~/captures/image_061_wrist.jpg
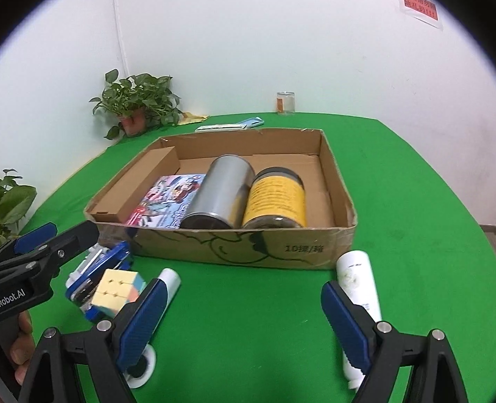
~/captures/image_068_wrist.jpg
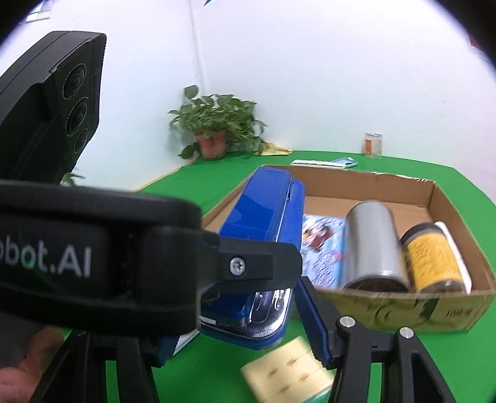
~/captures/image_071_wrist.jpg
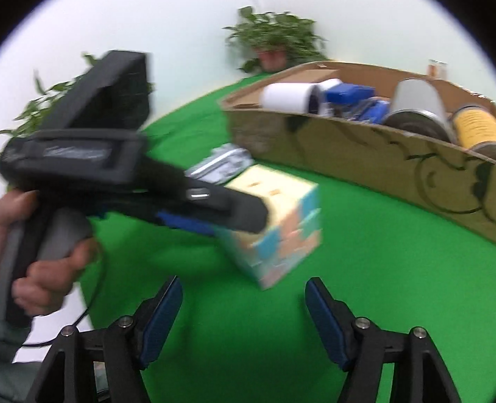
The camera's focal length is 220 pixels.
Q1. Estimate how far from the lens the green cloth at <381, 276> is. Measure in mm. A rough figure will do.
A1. 122

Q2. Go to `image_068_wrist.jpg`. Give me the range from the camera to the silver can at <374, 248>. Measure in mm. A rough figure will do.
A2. 203

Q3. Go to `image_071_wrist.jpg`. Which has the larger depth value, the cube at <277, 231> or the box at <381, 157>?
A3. box

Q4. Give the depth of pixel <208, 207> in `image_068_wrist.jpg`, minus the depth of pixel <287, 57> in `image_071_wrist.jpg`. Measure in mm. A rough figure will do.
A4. -321

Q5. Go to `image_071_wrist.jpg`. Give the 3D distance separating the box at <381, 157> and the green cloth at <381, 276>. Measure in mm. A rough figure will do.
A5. 99

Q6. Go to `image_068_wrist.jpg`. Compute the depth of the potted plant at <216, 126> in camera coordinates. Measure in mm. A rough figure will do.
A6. 957

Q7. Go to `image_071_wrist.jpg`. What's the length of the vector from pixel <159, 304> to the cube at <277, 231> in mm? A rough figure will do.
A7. 74

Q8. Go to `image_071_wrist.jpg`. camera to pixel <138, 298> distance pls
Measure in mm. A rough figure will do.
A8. 164

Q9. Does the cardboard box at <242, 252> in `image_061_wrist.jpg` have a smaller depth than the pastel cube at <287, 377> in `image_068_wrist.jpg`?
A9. No

